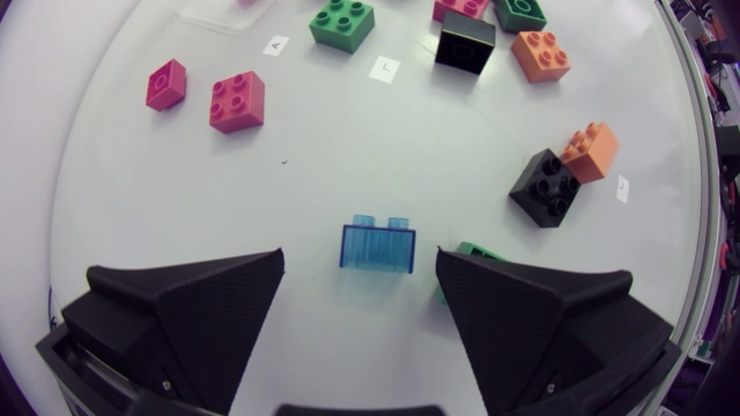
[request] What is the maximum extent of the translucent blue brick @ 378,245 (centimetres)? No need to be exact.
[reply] Estimated 3cm.
